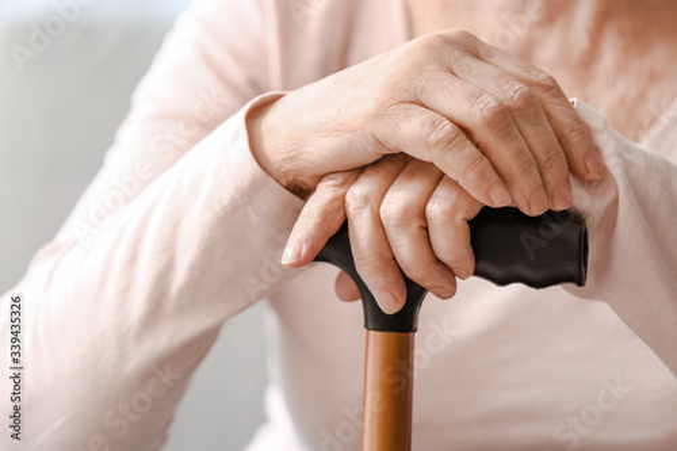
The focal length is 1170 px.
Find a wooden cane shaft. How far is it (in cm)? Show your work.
Position in the image: (387, 392)
Edge pixels: (386, 450), (390, 332)
Size in pixels = √((390 - 386)² + (450 - 332)²) = 118 px
Physical size ≈ 5.4 cm
Depth = focal length × physical size / size in pixels = 1170 × 5.4 / 118 = 53.5 cm
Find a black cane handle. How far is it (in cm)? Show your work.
Position in the image: (493, 259)
Edge pixels: (314, 259), (585, 237)
Size in pixels = √((585 - 314)² + (259 - 237)²) = 272 px
Physical size ≈ 12.0 cm
Depth = focal length × physical size / size in pixels = 1170 × 12.0 / 272 = 51.6 cm
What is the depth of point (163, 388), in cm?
65.3
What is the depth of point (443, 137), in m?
0.531
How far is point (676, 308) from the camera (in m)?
0.581
